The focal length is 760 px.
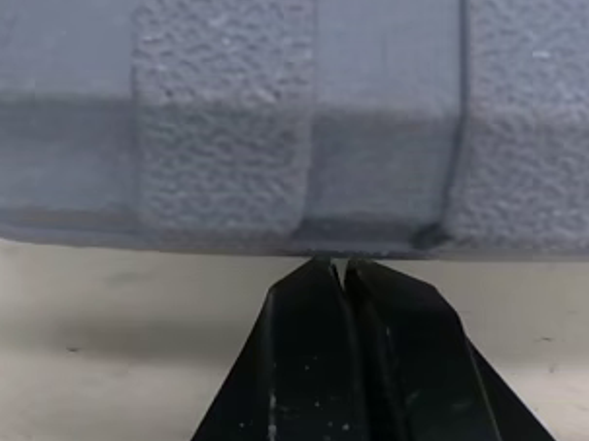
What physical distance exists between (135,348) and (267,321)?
41 mm

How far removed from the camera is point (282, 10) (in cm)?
5.9

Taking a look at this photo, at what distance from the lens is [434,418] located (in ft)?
0.20

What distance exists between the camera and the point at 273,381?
0.06m

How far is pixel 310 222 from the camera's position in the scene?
2.60 inches

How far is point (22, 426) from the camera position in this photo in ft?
0.34

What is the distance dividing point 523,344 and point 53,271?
67mm

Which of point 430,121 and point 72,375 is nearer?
point 430,121

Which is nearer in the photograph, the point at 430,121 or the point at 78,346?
the point at 430,121

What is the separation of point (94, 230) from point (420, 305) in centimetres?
3.1

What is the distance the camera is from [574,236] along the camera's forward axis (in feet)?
0.22

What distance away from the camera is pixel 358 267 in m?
0.09

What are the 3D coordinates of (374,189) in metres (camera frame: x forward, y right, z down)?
(0.064, 0.007, -0.003)

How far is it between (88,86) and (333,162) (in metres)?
0.02

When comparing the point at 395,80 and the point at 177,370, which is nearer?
the point at 395,80

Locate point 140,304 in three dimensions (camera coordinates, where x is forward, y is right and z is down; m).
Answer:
(0.105, -0.021, 0.012)

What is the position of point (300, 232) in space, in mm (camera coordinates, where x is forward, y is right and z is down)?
(67, 0, 1)

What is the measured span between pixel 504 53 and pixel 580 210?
0.01 meters

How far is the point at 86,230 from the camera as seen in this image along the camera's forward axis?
2.76 inches

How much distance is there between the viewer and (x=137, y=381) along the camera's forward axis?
4.13 inches
